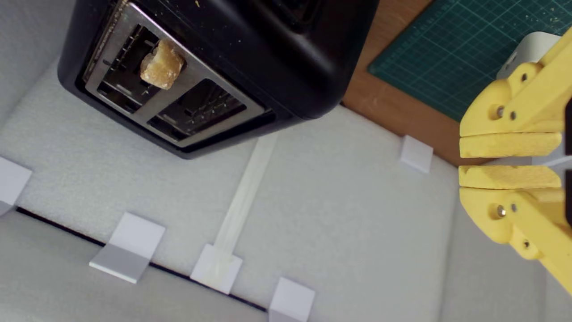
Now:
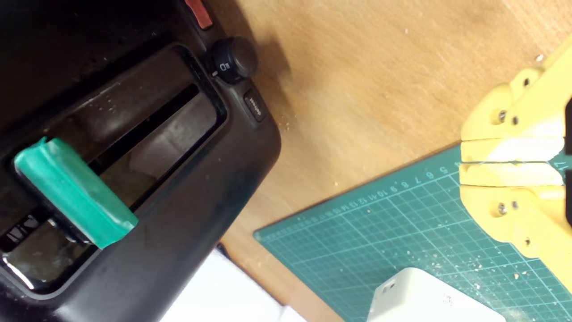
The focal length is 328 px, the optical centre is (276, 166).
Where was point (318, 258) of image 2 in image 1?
[436, 66]
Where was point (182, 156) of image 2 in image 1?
out of view
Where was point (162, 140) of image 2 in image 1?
out of view
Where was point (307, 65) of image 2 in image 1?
out of view
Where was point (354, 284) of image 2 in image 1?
[474, 79]
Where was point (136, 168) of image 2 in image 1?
out of view
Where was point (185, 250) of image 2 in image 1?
[359, 15]
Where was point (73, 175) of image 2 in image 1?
out of view
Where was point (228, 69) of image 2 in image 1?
out of view
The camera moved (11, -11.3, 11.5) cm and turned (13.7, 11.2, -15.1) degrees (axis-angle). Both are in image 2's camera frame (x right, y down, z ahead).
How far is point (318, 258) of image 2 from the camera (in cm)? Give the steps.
Match in image 1: (436, 66)
Lens distortion: small
Corrected for the turn = (436, 66) rotated by (-13.7, -11.2, 15.1) degrees = (368, 183)
Disparity in y = 183 - 258 = -75 px
Pixels from centre = 183 - 166 = 17 px
Depth = (focal length · move down - pixels from centre · move ahead) / disparity = (328 · (-11.3) - 17 · 11.5) / (-75) = (-3706.4 - 195.5) / (-75) = -3901.9 / (-75) = 52.0 cm
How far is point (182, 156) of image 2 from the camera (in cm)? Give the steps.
Match in image 1: out of view, so can't triangulate
Depth ≈ 25.0 cm
